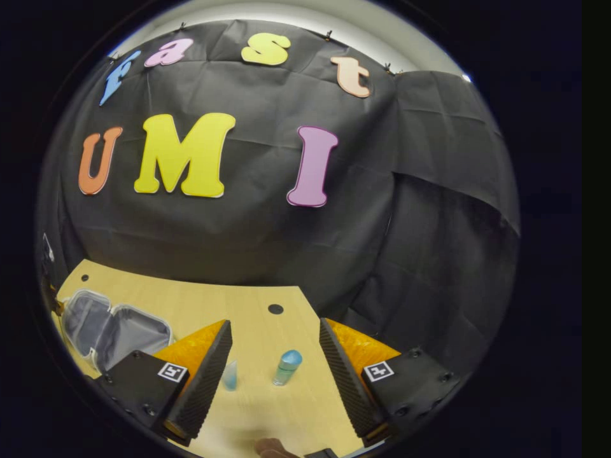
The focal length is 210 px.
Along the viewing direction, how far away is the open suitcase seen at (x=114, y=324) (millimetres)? 295
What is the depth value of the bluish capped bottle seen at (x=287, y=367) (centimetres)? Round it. 32
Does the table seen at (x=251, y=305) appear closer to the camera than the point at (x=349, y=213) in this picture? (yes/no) Yes.
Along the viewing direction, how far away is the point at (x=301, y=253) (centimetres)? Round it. 84
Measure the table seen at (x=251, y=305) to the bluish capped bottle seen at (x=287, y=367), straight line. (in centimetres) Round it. 39
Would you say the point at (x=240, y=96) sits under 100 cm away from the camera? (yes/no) Yes.
